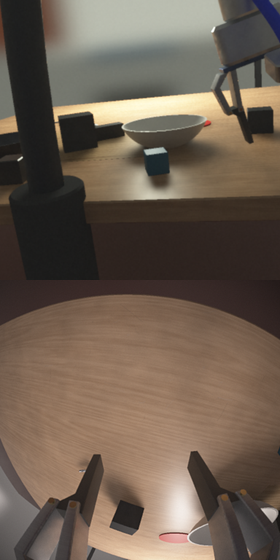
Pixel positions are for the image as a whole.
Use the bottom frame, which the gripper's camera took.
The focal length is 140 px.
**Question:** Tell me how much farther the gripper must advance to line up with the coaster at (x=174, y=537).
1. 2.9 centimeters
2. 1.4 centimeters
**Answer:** 1.

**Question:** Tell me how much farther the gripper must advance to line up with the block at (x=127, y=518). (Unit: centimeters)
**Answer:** 2.1 centimeters

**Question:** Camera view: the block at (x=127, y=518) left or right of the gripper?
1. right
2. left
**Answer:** 2.

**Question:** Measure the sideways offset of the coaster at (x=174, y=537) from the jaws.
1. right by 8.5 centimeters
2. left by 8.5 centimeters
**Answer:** 1.

